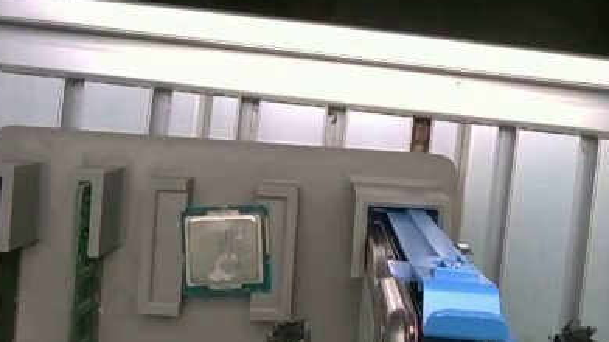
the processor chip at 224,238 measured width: 35 millimeters
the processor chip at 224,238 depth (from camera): 260 millimeters
